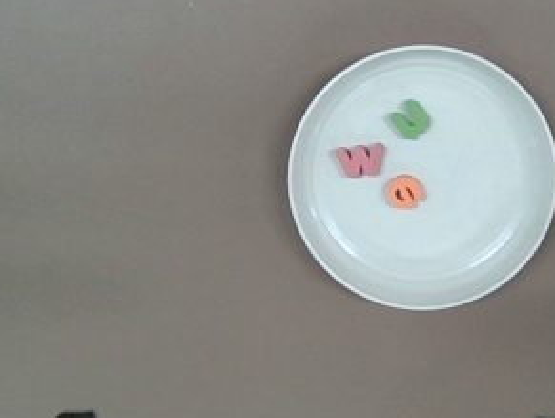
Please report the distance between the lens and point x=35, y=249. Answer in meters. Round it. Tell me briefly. Relative to the camera, point x=35, y=249 sits at a depth of 0.62 meters.
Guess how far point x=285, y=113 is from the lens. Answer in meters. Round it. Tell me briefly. Point x=285, y=113 has a depth from the camera of 0.56 meters.
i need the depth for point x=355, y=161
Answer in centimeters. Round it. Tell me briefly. Point x=355, y=161 lies at roughly 55 centimeters from the camera.
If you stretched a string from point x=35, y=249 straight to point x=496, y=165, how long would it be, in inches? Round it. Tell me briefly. The distance from point x=35, y=249 to point x=496, y=165 is 15 inches.
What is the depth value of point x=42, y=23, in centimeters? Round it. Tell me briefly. Looking through the camera, point x=42, y=23 is about 58 centimeters away.
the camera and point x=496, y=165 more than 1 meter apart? no
